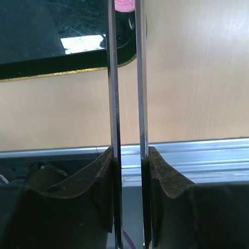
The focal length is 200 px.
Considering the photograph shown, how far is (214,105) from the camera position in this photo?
0.219m

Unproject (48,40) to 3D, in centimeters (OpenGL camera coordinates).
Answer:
(-6.8, 7.6, -18.9)

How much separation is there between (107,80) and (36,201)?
0.179 metres

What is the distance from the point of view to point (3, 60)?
20.6 cm

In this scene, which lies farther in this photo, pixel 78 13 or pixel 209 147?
pixel 209 147

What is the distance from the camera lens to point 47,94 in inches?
8.96

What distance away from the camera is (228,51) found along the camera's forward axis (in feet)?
0.594

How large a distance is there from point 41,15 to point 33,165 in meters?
0.202

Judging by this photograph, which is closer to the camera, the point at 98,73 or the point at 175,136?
the point at 98,73

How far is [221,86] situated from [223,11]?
71 millimetres

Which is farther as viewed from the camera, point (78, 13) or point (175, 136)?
point (175, 136)

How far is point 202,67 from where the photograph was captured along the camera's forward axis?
193 millimetres

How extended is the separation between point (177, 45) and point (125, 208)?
289 millimetres

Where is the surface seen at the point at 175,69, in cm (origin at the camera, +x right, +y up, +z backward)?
(5.1, 5.4, -19.7)

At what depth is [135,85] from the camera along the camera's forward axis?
212 mm

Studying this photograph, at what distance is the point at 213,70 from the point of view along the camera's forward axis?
194 mm

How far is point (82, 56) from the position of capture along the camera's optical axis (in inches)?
7.64
